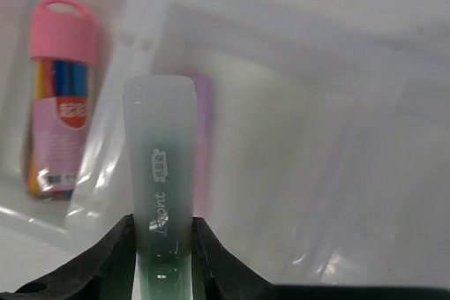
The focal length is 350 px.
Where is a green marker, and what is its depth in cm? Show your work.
Position in the image: (161, 175)
Edges: (133, 200), (192, 200)
Apparent size = 192 - 133 = 59 px
Real size ≈ 2.2 cm
Depth = focal length * real size / apparent size = 350 * 2.2 / 59 = 13.1 cm
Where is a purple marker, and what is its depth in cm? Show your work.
Position in the image: (204, 140)
Edges: (199, 73), (206, 200)
Apparent size = sqrt((206 - 199)^2 + (200 - 73)^2) = 127 px
Real size ≈ 9.1 cm
Depth = focal length * real size / apparent size = 350 * 9.1 / 127 = 25.1 cm
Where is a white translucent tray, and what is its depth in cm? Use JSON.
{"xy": [145, 25], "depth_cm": 17.7}
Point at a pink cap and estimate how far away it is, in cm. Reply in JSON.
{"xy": [64, 35], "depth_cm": 21.8}
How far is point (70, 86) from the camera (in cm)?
22.5
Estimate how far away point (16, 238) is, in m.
0.285
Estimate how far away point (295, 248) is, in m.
0.261
